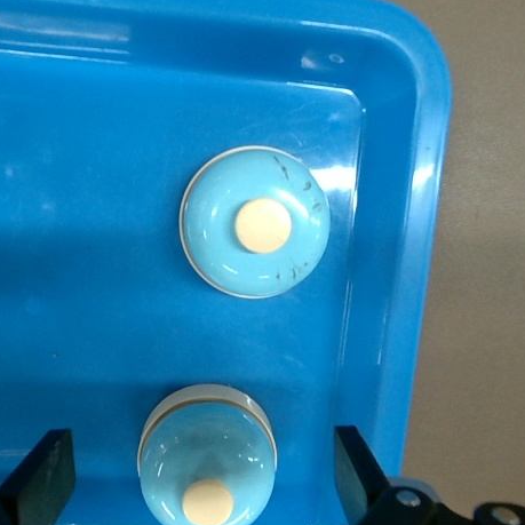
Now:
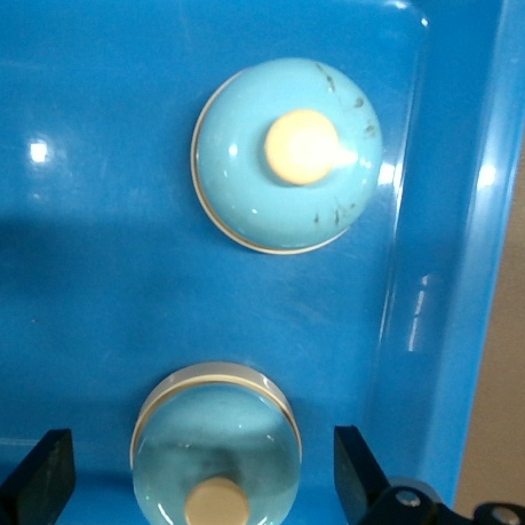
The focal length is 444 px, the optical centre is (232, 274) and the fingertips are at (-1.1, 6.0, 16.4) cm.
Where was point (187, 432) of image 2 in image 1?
[182, 443]
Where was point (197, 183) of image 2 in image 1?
[185, 244]
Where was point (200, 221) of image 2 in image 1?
[189, 271]
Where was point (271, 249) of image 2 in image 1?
[245, 295]
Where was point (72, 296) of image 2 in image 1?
[85, 334]
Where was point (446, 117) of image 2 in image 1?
[380, 186]
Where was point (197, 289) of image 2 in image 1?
[188, 325]
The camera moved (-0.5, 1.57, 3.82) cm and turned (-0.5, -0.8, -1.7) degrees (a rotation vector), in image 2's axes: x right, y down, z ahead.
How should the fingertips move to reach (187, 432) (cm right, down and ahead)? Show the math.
In image 1: (182, 443)
Lens distortion: small
With the camera's turn undone = (182, 443) rotated by (0.5, 0.8, 1.7) degrees = (184, 437)
Disparity in y = 437 - 432 = 5 px, too small to triangulate
Depth ~ 14.2 cm
Right of the camera = (x - centre x) * depth / focal length = (187 - 232) * 14.2 / 444 = -1.4 cm
Down from the camera = (y - centre y) * depth / focal length = (432 - 274) * 14.2 / 444 = 5.1 cm
Offset = (right, down, depth) - fingertips = (-1.4, 5.1, 14.2) - (-1.1, 6.0, 16.4) = (-0.3, -0.9, -2.2) cm
Would the fingertips close on that exact spot? maybe
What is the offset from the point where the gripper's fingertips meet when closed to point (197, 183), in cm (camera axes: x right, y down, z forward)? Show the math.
In image 1: (185, 244)
Lens distortion: small
With the camera's turn undone = (185, 244) rotated by (0.5, 0.8, 1.7) degrees = (192, 239)
Disparity in y = 239 - 183 = 56 px
Pixels from centre = 239 - 274 = -35 px
Depth = (focal length * move down - pixels from centre * move ahead) / disparity = (444 * 1.57 - (-35) * 3.82) / 56 = (697.08 - (-133.7)) / 56 = 830.78 / 56 = 14.8 cm
Right of the camera = (x - centre x) * depth / focal length = (197 - 232) * 14.8 / 444 = -1.2 cm
Down from the camera = (y - centre y) * depth / focal length = (183 - 274) * 14.8 / 444 = -3.0 cm
Offset = (right, down, depth) - fingertips = (-1.2, -3.0, 14.8) - (-1.1, 6.0, 16.4) = (-0.1, -9.0, -1.6) cm
Would the fingertips close on that exact spot? no
